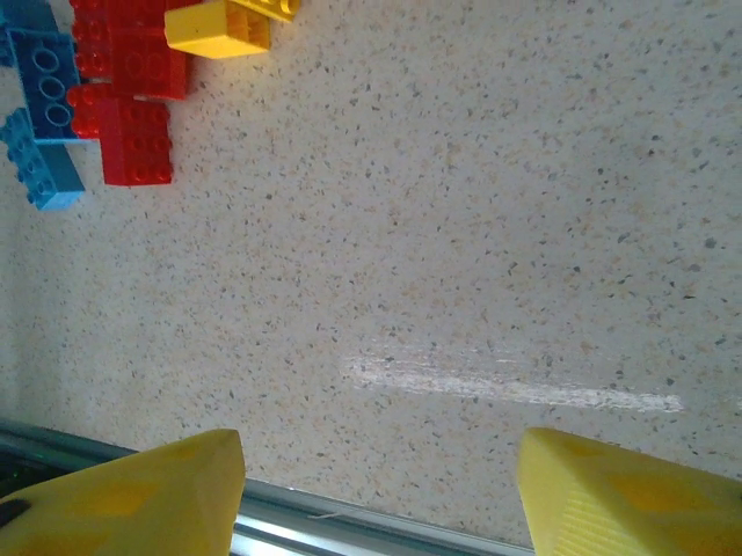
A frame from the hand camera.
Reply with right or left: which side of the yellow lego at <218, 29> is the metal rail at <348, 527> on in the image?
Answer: right
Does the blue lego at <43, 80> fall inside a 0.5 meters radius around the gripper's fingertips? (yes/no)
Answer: yes
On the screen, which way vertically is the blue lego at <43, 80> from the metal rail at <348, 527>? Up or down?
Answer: up
